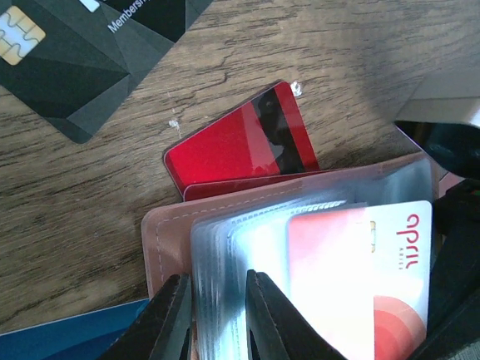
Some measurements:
Is the gripper lined up with the dark grey VIP card to within 4 cm? Yes or no?
Answer:
no
Give me the range from the camera to the dark grey VIP card. In cm, please.
Answer:
around 8 cm
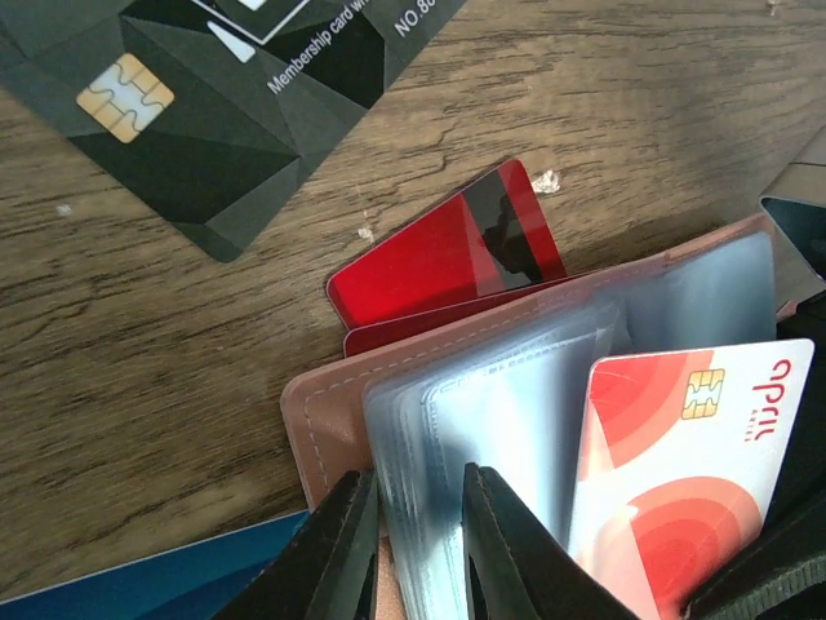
Give me the range from the camera to the dark grey VIP card. In cm, please.
Answer:
around 8 cm
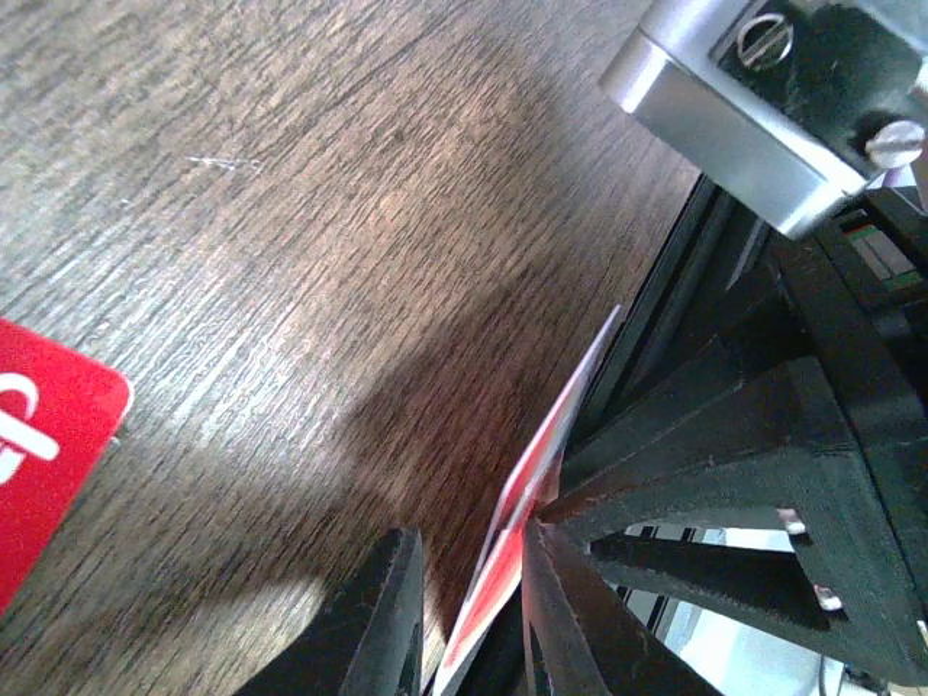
Give me the range from the camera to the red card located at x=63, y=399. In cm, please.
Answer:
around 6 cm
